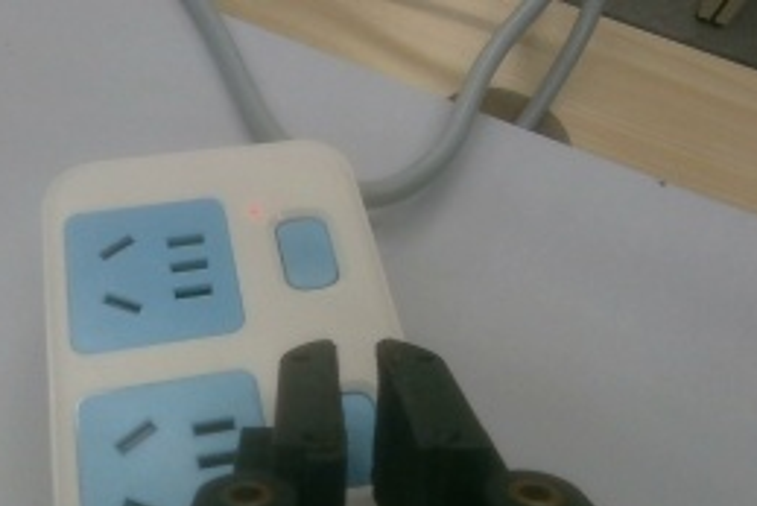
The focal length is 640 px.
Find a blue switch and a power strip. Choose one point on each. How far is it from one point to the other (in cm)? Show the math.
Blue switch: pixel (302, 235), depth ≈ 13.9 cm
Power strip: pixel (211, 255), depth ≈ 13.5 cm
Gap across the image ≈ 2.0 cm
Depth gap = 13.9 − 13.5 = 0.4 cm
Total distance = √(gap across the image² + depth gap²) = √(2.0² + 0.4²) = 2.0 cm
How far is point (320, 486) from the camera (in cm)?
7.2
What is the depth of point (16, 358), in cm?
15.4
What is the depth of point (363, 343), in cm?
12.9
